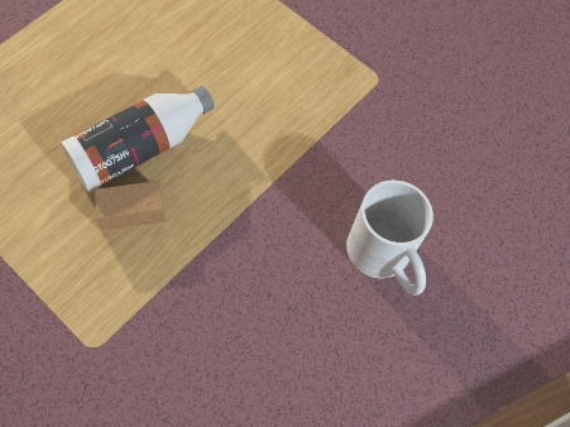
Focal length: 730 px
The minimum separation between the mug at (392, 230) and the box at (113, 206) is 19.8 cm.
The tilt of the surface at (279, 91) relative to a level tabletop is 0 deg.
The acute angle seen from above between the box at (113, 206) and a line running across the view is 11 deg.
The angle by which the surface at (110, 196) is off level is 0 deg.
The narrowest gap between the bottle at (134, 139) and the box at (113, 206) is 0.4 cm.
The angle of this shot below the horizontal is 66 deg.
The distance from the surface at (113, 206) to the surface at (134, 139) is 7.4 cm.
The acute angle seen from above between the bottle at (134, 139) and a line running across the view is 35 deg.
